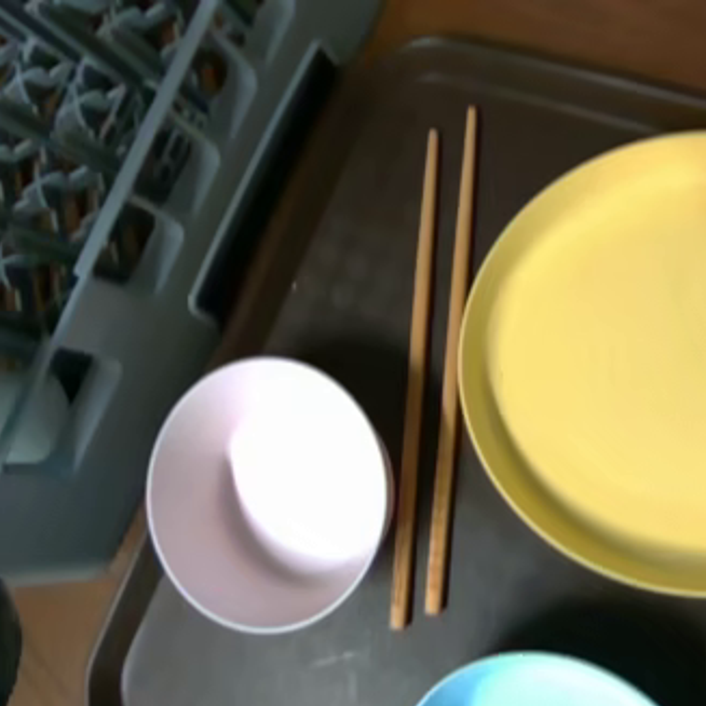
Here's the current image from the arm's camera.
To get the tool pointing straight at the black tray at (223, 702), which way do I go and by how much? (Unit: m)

left 0.068 m, then down 0.223 m

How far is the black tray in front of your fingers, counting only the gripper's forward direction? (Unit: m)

approximately 0.184 m

